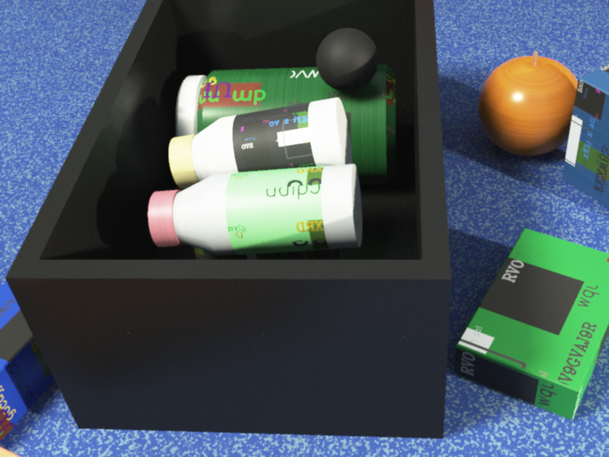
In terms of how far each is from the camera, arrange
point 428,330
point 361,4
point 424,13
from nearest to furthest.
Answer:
point 428,330
point 424,13
point 361,4

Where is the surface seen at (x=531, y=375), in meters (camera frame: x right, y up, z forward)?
(0.118, -0.076, 0.411)

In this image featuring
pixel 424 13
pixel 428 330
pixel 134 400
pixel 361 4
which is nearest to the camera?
pixel 428 330

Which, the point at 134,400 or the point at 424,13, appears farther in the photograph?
the point at 424,13

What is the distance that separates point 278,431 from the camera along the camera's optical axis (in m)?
0.42

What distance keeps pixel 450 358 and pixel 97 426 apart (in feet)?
0.66

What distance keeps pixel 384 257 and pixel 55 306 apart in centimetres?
22.2

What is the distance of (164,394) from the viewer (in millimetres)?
411

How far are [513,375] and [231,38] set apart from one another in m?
0.33

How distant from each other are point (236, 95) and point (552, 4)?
14.89 inches

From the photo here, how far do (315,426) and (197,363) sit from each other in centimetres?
7.5

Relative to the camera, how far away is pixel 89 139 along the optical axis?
0.44 meters

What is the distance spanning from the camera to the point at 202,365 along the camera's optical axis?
392 millimetres

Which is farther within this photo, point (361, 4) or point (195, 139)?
point (361, 4)

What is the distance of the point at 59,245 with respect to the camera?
0.39 m

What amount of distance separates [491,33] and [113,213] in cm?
41.8

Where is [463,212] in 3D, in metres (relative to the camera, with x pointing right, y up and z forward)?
(0.109, 0.011, 0.544)

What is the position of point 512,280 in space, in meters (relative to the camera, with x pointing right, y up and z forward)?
(0.120, -0.030, 0.458)

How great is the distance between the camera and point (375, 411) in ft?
1.33

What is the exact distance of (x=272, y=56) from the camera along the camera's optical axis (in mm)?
600

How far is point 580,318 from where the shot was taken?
1.421 feet

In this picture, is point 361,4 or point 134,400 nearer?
point 134,400

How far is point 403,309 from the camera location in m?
0.35
